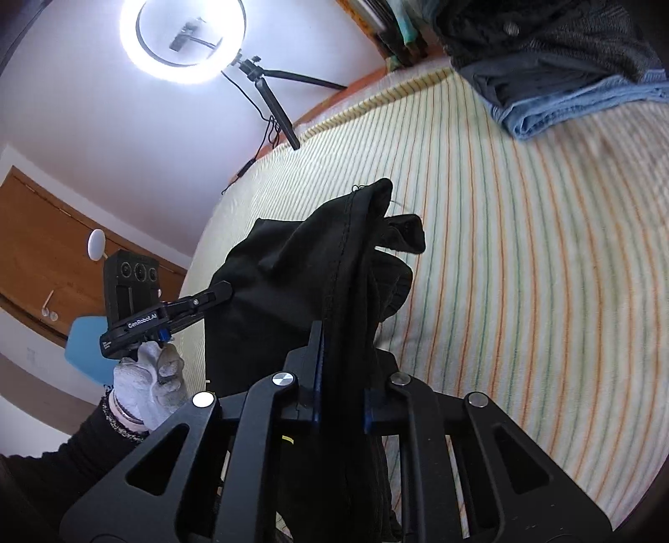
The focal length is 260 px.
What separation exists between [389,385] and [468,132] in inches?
7.78

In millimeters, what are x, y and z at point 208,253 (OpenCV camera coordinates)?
(-274, -28, 510)

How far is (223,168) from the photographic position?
73.4cm

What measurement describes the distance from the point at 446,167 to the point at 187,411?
8.20 inches

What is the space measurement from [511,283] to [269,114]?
581 mm

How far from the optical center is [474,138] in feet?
0.536

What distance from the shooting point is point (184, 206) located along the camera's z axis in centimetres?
101.8

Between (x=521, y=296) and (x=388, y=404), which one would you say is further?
(x=521, y=296)

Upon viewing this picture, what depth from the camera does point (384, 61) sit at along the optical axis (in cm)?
34.6

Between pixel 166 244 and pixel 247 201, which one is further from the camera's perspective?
pixel 166 244

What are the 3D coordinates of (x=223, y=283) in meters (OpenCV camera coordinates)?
(-0.102, 0.016, 0.220)

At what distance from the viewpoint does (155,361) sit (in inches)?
7.84

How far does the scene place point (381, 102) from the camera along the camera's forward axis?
0.897ft

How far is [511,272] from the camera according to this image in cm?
11.3

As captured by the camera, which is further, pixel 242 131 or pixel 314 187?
pixel 242 131

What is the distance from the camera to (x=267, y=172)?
0.451 meters

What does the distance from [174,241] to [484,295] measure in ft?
5.877

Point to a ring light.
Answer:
(181, 40)
